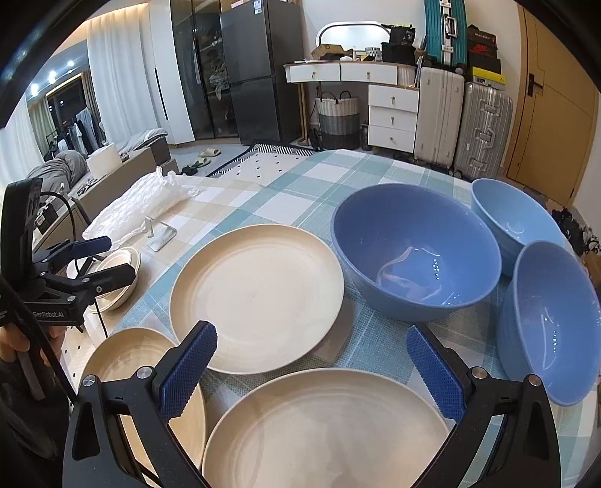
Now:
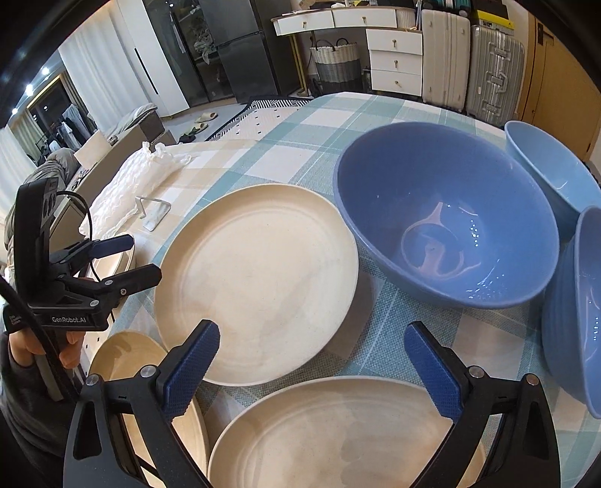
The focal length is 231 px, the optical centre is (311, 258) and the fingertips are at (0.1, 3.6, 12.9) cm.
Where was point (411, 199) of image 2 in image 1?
[389, 242]
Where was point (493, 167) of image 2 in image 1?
[457, 220]
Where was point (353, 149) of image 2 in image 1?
[347, 203]
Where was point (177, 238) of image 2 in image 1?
[190, 262]
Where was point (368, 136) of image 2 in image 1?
[360, 193]
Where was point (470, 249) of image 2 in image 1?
[433, 280]
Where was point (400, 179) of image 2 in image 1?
[380, 228]
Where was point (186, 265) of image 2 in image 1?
[198, 282]
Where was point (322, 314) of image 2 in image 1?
[312, 326]
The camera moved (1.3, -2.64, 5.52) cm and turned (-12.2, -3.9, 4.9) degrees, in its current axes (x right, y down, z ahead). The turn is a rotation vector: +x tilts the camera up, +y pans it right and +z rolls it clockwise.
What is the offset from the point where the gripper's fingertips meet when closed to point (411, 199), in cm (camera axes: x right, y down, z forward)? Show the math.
In image 1: (389, 242)
Lens distortion: too large to triangulate
Estimated depth: about 19.6 cm
Right of the camera: about 9.3 cm
Down from the camera: about -5.6 cm
Offset = (right, down, depth) - fingertips = (9.3, -5.6, 19.6) - (0.1, 3.6, 12.9) = (9.2, -9.2, 6.7) cm
Would closing now pinch that exact spot? no
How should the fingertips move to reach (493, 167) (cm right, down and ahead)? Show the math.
In image 1: (457, 220)
Lens distortion: too large to triangulate
Estimated depth: about 14.2 cm
Right of the camera: about 15.9 cm
Down from the camera: about -8.0 cm
Offset = (right, down, depth) - fingertips = (15.9, -8.0, 14.2) - (0.1, 3.6, 12.9) = (15.8, -11.6, 1.3) cm
Would closing now pinch that exact spot? no
